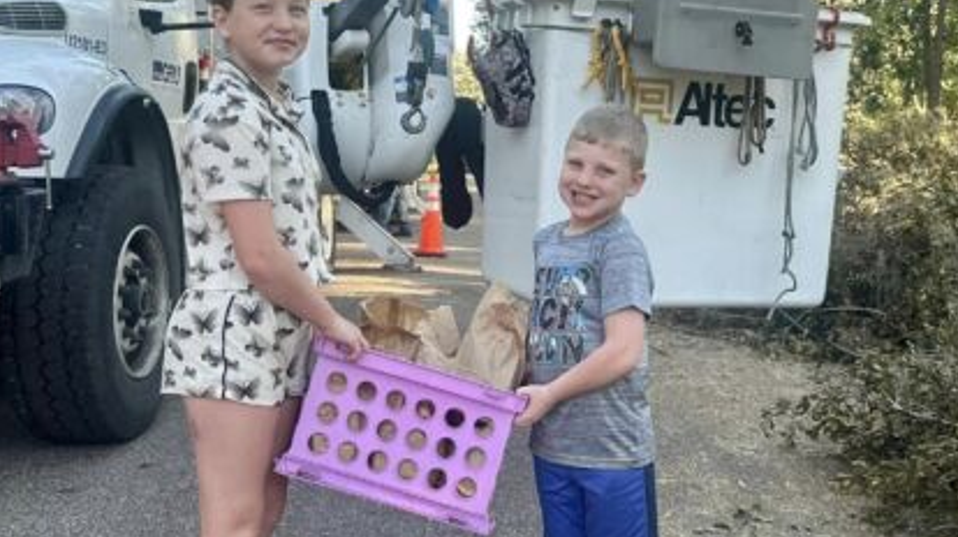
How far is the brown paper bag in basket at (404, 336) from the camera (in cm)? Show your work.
Edges: (359, 321), (460, 340)
Real span ≈ 23.0 cm
Span in the image = √((460 − 359)² + (340 − 321)²) = 103 px
Focal length ≈ 1160 px
Depth = focal length × real span / span in the image = 1160 × 23.0 / 103 = 259.0 cm
